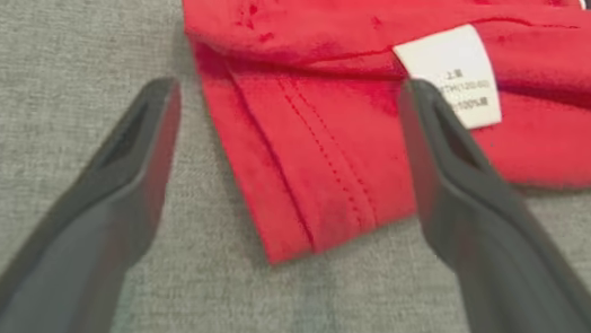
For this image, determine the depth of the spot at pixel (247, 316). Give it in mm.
Maybe 136 millimeters.
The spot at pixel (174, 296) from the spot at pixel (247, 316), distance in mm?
18 millimeters
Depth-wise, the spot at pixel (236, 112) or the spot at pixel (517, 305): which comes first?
The spot at pixel (517, 305) is in front.
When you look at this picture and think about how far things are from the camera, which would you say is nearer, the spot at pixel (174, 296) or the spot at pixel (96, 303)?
Should be the spot at pixel (96, 303).
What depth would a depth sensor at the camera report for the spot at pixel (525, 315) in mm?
69 millimeters.
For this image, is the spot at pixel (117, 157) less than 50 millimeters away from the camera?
no
